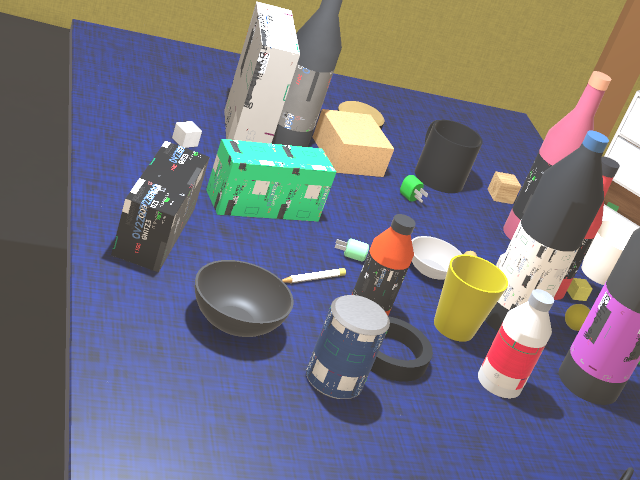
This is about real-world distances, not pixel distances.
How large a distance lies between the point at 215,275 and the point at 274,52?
404mm

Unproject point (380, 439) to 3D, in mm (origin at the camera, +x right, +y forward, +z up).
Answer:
(72, 1355, -236)

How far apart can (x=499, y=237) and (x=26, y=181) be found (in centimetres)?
169.2

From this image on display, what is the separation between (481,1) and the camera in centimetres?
407.1

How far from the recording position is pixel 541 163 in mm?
1799

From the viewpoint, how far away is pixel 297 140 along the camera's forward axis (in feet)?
6.148

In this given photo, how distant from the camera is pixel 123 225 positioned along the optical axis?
1.469 m

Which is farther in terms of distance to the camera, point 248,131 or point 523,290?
point 248,131

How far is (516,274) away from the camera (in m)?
1.583

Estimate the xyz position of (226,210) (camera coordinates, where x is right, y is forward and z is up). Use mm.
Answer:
(-135, 1656, 43)

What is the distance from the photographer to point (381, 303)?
1.541 metres

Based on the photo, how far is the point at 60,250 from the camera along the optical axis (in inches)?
115.26

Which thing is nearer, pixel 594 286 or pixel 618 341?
pixel 618 341

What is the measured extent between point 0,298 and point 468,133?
129.3 centimetres

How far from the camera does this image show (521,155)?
2155mm

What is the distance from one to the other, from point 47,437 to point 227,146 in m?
1.016

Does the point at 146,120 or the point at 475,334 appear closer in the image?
the point at 475,334
